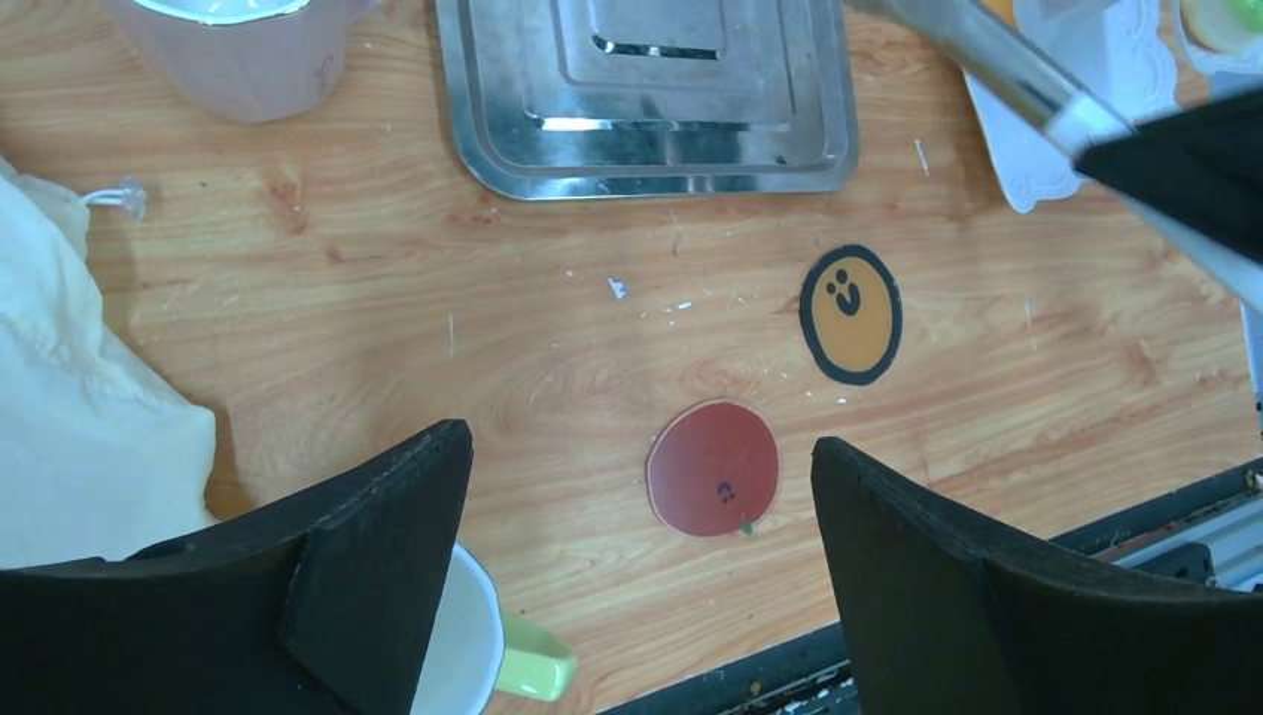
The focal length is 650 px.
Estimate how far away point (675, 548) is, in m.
0.365
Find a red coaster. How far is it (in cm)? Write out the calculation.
Pixel: (712, 472)
Endpoints: (712, 402), (712, 535)
Size in pixels = 535 − 402 = 133 px
True size ≈ 7.7 cm
Depth = focal length × true size ÷ size in pixels = 650 × 7.7 ÷ 133 = 37.6 cm
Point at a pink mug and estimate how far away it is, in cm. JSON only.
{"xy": [247, 55], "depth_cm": 21.5}
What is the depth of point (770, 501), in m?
0.391
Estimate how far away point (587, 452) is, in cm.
34.9
